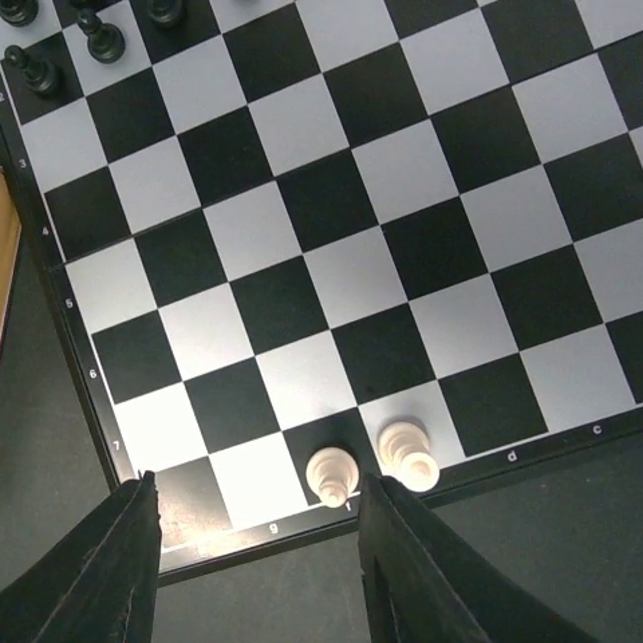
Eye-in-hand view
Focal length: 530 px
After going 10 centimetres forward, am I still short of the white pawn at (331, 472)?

no

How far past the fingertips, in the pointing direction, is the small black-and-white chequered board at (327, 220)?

13.2 centimetres

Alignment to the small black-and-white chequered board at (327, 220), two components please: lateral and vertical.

right 2.8 centimetres, up 1.8 centimetres

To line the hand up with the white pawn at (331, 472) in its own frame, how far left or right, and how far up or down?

right 2.8 centimetres, down 6.2 centimetres

